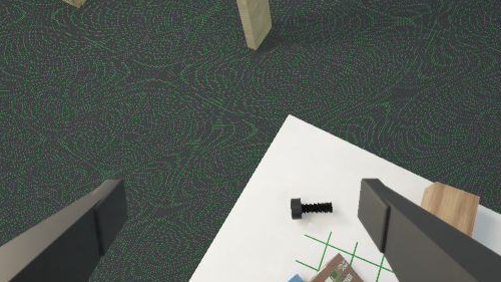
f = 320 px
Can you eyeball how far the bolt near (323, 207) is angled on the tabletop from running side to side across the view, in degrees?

About 1 deg.

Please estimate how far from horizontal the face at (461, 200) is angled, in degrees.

About 0 deg.

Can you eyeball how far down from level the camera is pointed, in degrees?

About 68 deg.

